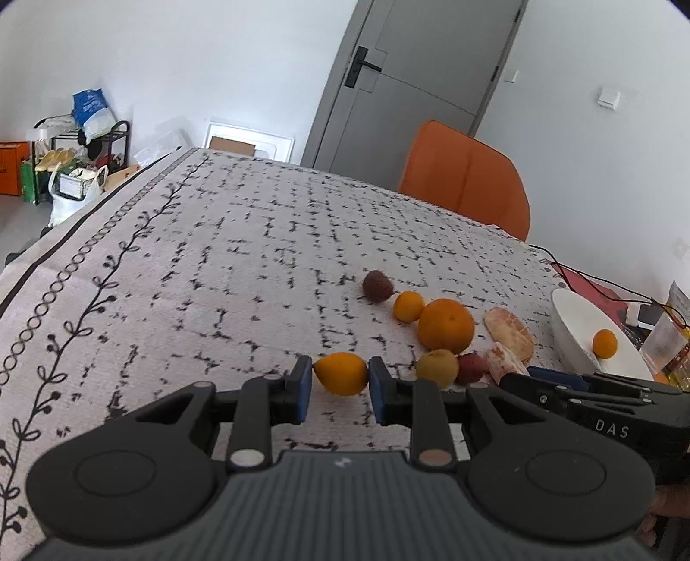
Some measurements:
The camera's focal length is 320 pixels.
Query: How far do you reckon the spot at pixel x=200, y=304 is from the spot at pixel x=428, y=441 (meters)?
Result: about 0.166 m
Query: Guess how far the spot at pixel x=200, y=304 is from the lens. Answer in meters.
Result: about 0.188 m
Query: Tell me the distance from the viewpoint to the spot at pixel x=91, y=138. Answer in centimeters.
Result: about 110.3 cm
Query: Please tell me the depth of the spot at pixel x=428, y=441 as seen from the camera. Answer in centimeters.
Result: about 6.6 cm
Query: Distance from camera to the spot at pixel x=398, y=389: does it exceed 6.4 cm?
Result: yep
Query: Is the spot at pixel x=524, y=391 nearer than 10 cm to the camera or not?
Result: nope
